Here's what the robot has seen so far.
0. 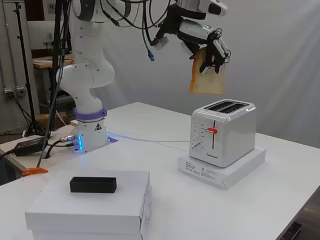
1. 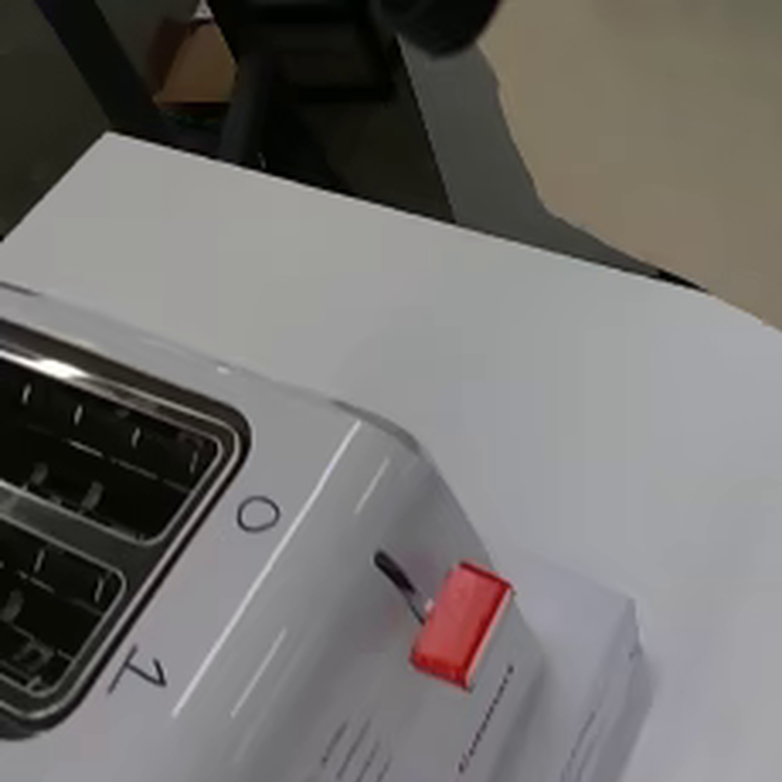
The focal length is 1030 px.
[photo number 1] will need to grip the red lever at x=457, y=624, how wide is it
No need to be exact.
20 mm

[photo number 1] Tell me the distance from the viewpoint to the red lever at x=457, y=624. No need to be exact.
323 mm

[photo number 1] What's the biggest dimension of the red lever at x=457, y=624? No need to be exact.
36 mm

